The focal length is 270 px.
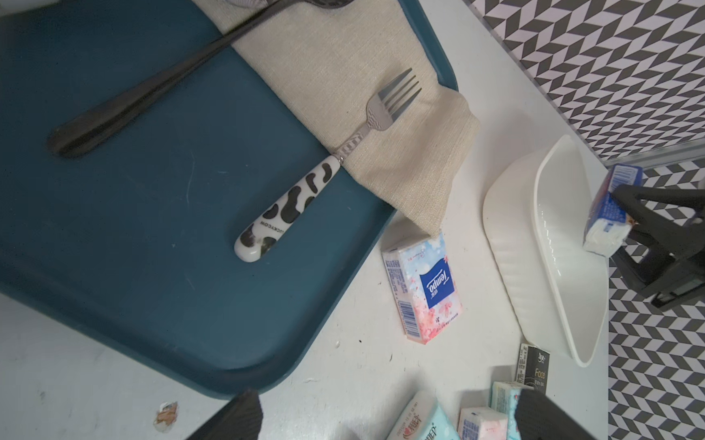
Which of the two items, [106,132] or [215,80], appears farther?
[215,80]

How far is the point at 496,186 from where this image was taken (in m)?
0.310

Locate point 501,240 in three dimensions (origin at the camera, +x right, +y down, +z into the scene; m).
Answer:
(0.172, 0.023, 0.302)

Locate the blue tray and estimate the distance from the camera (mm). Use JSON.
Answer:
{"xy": [89, 235], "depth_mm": 130}

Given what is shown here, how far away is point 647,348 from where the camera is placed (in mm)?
548

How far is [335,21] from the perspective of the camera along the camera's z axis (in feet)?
0.656

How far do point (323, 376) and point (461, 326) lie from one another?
164 mm

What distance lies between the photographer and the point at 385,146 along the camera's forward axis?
0.217 m

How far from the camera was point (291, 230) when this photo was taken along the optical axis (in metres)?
0.180

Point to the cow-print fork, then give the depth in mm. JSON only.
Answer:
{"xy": [300, 194], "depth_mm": 171}

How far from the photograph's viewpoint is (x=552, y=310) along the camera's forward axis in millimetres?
291

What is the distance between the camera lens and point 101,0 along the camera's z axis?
14.1 centimetres

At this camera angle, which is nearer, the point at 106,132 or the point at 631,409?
the point at 106,132

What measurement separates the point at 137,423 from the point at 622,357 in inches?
34.90

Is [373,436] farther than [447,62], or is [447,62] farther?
[447,62]

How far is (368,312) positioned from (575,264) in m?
0.387

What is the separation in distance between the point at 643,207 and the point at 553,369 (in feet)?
0.950

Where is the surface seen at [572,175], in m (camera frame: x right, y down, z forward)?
(0.309, -0.059, 0.367)

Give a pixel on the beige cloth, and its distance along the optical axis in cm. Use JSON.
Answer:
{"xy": [342, 67], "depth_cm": 20.1}

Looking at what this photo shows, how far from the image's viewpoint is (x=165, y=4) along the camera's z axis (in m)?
0.154
